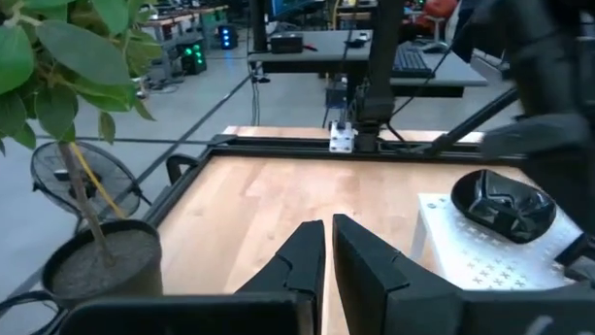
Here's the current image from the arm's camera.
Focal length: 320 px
- Estimate the camera's range to point (482, 266).
- 27.0 centimetres.
- Between point (237, 217) and point (242, 92), how far is it?
- 378.3 centimetres.
- Is point (480, 85) further back in the scene than point (242, 92)?
- No.
- Depth of point (237, 217) from the viewer?
- 55.6 centimetres.
- How far apart are point (49, 43) and point (482, 266) in real space, point to point?
- 34.5 centimetres.
- Looking at this photo, is point (49, 43) farther from the camera than point (269, 308)?
- Yes.
